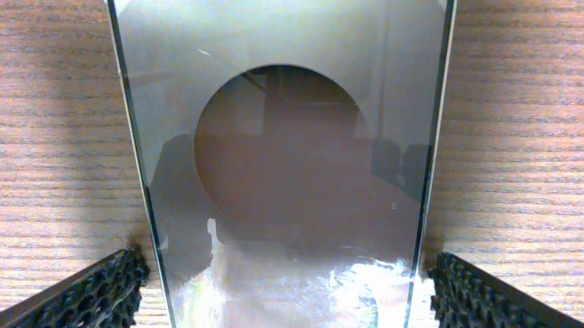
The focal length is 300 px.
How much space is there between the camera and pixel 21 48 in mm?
77

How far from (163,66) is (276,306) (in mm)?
81

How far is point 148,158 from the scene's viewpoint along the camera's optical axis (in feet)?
0.28

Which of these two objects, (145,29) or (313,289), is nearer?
(145,29)

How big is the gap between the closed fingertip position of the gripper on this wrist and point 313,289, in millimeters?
10

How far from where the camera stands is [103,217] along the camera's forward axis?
0.304ft

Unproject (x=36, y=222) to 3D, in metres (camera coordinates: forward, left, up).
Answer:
(0.093, 0.082, -0.019)

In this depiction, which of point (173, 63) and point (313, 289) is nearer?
point (173, 63)

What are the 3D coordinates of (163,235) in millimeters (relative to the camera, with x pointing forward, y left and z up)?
(91, 40, -22)

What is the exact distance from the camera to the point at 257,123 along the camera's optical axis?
0.08 metres

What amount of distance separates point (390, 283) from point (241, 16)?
0.09 metres

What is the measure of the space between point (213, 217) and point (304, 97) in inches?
1.75

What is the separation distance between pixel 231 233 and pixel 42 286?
71mm

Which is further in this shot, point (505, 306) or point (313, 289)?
point (313, 289)

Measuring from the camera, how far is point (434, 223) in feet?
0.31

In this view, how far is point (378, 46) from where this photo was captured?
7.4 cm

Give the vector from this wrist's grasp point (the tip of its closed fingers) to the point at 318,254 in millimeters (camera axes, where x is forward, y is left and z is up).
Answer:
(-3, -8, 6)

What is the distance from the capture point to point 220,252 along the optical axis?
0.09 m

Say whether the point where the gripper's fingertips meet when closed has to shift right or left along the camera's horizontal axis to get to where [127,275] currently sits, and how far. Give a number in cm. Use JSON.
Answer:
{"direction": "left", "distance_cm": 4.8}

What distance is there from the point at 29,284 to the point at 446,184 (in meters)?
0.14

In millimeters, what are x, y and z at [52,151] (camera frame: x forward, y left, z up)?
(86, 71, 4)

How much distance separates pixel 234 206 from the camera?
3.46 inches

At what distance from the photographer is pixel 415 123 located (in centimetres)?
8.0

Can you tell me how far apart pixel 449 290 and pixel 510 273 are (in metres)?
0.03
